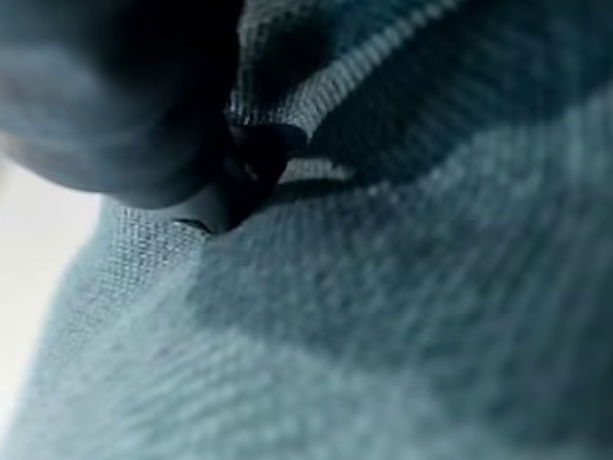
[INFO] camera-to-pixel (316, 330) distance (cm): 6.4
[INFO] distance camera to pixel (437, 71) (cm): 7.3
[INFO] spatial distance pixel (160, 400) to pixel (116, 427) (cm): 0.7
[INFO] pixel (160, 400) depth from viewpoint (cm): 6.2
